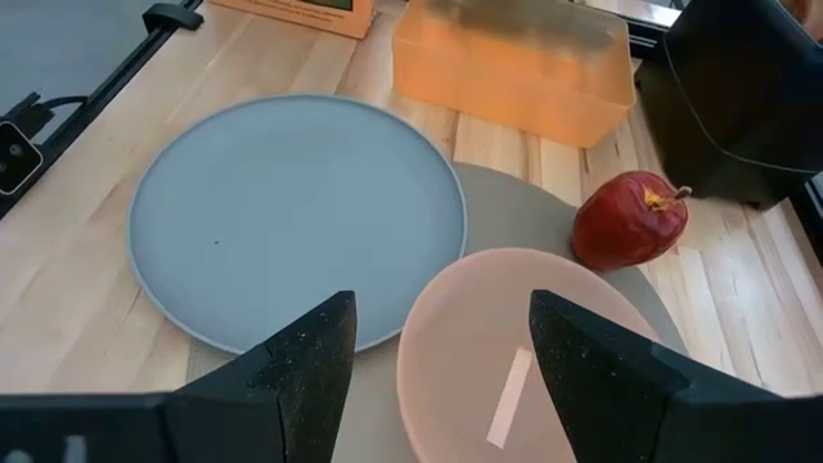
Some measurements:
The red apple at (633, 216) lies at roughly 312 millimetres from the camera.
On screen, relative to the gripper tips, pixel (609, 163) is higher.
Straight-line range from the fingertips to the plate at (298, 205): 267 millimetres.
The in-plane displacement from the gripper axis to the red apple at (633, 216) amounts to 158 millimetres right and 42 millimetres down.
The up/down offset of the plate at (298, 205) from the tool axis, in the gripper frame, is 45 millimetres down.
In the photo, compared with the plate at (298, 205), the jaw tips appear lower.
